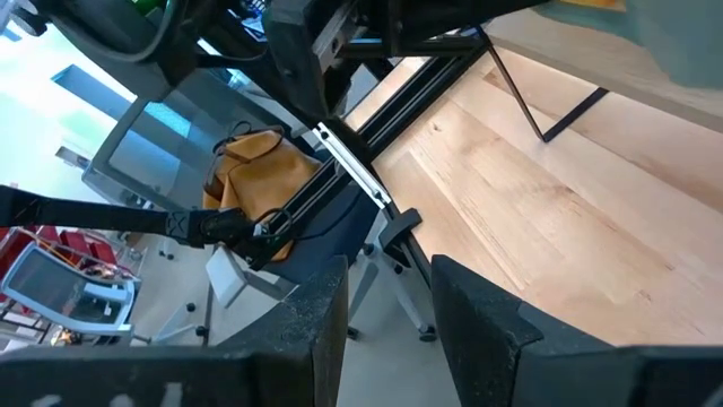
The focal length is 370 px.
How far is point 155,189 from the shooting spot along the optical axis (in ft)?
3.568

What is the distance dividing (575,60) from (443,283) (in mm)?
181

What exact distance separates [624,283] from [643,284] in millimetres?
11

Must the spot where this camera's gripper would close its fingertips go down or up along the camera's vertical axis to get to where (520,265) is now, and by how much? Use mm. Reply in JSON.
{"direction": "down", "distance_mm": 32}

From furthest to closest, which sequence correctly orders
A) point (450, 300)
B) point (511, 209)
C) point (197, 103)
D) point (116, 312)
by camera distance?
point (116, 312) > point (197, 103) > point (511, 209) > point (450, 300)

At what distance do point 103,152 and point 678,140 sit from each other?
125.2 cm

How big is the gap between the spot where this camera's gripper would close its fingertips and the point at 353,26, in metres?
0.114

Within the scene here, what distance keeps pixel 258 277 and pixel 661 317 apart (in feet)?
3.373

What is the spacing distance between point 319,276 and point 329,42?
0.327 ft

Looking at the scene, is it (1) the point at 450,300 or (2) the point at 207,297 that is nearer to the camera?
(1) the point at 450,300

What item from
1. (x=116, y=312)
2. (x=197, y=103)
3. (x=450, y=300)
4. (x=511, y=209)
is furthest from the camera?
(x=116, y=312)

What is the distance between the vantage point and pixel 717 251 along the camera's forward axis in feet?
0.774

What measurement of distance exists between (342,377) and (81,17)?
144.3cm

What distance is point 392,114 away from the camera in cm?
59.3

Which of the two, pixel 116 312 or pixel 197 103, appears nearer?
pixel 197 103

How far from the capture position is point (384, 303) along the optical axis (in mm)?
1449

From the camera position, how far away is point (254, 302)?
6.847ft

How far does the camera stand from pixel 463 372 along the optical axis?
0.082 m

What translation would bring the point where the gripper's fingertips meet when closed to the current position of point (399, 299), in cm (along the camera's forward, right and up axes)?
(121.3, 14.1, -31.2)

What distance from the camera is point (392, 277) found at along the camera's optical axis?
136.2 cm

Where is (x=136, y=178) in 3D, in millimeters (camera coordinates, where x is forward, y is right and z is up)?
(1071, -653, 87)

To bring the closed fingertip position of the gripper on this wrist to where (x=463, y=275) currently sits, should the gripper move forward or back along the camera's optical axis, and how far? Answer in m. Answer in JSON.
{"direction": "back", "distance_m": 0.021}

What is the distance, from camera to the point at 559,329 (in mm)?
62

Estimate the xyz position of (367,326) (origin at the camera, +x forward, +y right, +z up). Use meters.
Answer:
(1.446, 0.041, -0.469)

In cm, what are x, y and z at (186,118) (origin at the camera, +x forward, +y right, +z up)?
(122.0, -57.2, 30.0)

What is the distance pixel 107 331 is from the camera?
1.950 metres

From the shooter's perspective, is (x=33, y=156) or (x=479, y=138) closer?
(x=479, y=138)
